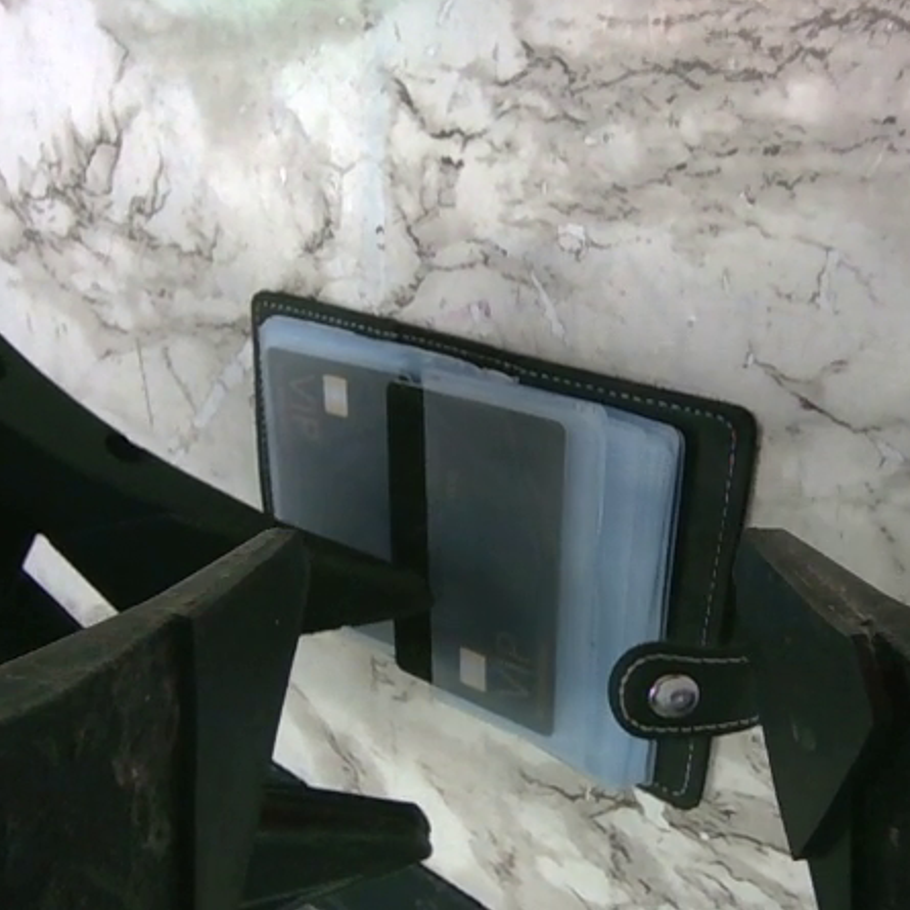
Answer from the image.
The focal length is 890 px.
Q: If the robot was trying to centre the card holder located at (716, 426), did its aim overshoot to the right?
A: no
Q: If the image were mistakenly rotated 180 degrees, which side of centre would the card holder located at (716, 426) land on, right or left?
A: left
